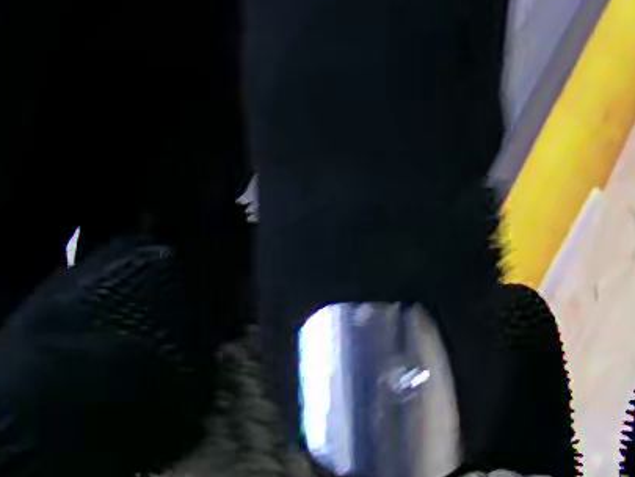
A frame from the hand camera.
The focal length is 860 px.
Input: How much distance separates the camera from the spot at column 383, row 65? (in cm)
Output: That's 7.0 centimeters.
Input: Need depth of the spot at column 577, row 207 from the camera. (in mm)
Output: Its depth is about 596 millimeters.
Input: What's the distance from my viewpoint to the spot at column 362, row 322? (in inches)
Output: 2.7 inches, roughly.
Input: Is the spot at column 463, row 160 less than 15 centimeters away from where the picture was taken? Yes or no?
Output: yes
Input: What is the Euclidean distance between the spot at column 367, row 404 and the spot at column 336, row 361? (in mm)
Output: I get 4 millimeters.
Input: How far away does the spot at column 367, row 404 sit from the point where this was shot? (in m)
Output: That's 0.068 meters.
